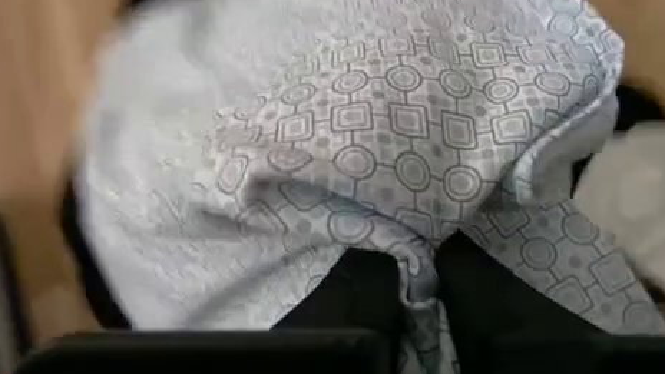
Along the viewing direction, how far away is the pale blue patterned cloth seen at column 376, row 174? 0.085 m.
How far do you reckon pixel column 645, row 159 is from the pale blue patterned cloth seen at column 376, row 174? 0.235 m.
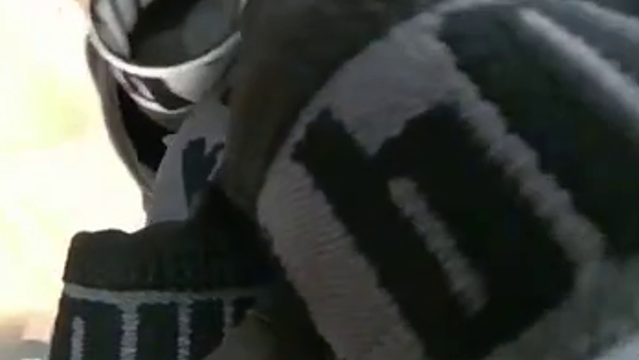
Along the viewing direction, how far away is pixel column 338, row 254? 0.073 m.
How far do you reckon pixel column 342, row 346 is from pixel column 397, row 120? 0.027 m.
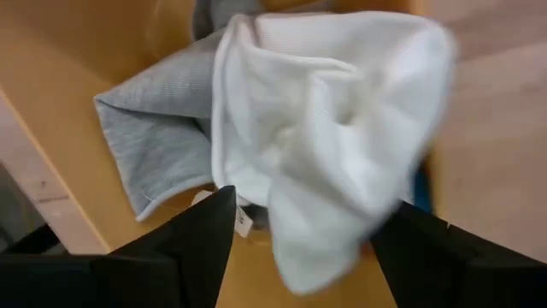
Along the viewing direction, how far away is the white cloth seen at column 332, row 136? 0.079 m.
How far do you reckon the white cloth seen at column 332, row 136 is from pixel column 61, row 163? 0.105 m.
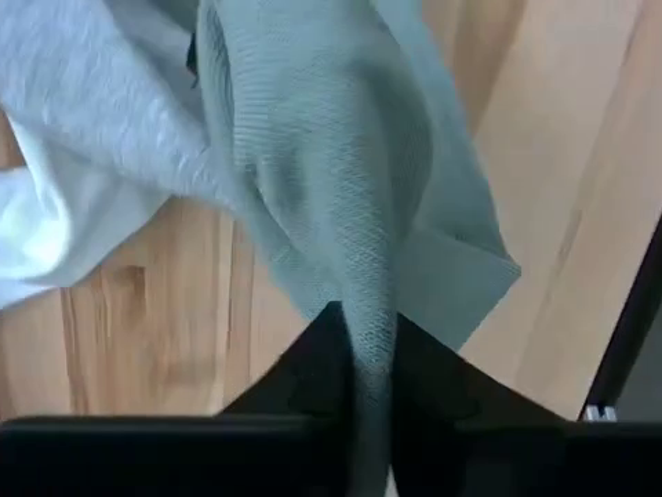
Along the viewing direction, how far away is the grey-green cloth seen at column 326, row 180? 0.099 m.
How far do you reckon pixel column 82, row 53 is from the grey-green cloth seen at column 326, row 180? 0.121 m.
